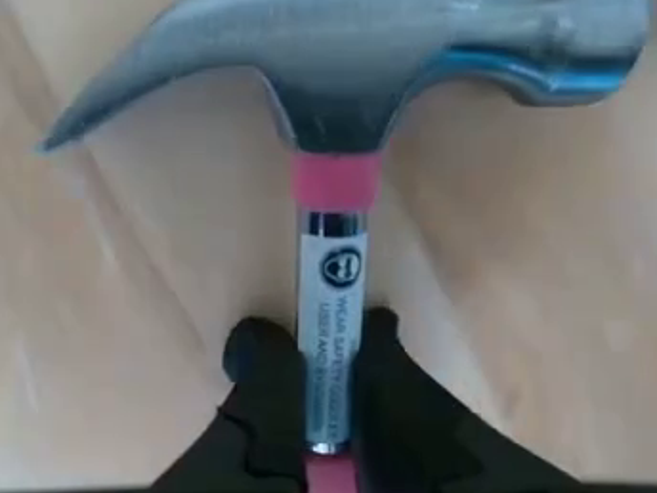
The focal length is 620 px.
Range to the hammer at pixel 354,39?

7.7 centimetres.

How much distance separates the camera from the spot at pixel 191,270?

9.5 centimetres.

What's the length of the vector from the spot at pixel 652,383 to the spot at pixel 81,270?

10.1 centimetres.

